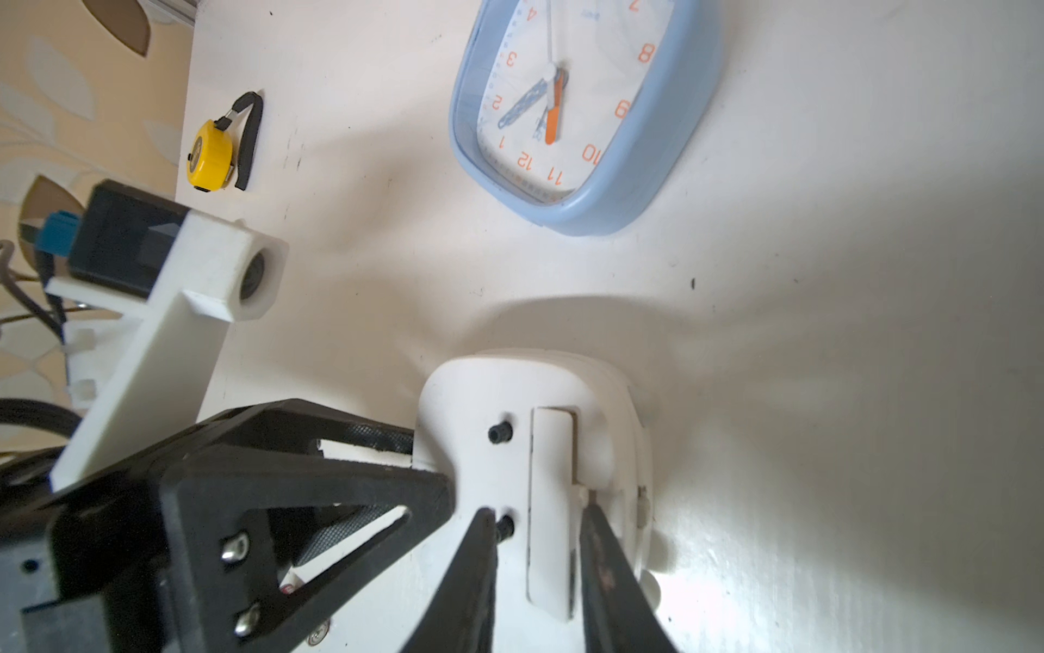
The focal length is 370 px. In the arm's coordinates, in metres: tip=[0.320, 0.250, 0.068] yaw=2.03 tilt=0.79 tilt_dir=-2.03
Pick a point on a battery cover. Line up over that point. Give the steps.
Battery cover: at (551, 481)
Where the gripper would land: (568, 504)
Error right in the picture ≈ -0.006 m
Error up in the picture ≈ 0.005 m
Picture right, in the arm's axes = (cos(yaw), sin(yaw)) = (cos(2.03), sin(2.03)) = (-0.443, 0.896)
Picture up, in the arm's axes = (-sin(yaw), cos(yaw)) = (-0.896, -0.443)
Move = error right * picture right + error up * picture up = -0.006 * (-0.443, 0.896) + 0.005 * (-0.896, -0.443) = (-0.002, -0.008) m
Target = tip + move = (0.320, 0.250) + (-0.002, -0.008) = (0.318, 0.242) m
Distance to move = sqrt((-0.002)^2 + (-0.008)^2) = 0.008 m
Lined up before moving (within 0.02 m)? 0.008 < 0.02, so yes
